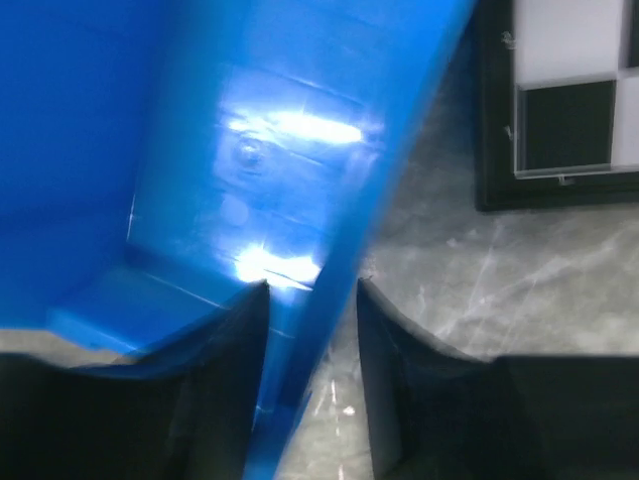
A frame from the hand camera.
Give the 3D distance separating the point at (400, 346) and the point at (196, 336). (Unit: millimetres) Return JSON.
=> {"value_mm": 46}
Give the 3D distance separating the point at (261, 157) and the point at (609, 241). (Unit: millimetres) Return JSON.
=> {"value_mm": 173}
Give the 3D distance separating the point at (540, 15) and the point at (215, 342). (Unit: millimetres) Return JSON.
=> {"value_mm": 163}
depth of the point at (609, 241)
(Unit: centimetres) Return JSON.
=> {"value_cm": 18.1}
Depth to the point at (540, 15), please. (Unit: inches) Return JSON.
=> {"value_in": 5.8}
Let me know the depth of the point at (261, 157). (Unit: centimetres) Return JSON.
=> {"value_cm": 20.6}
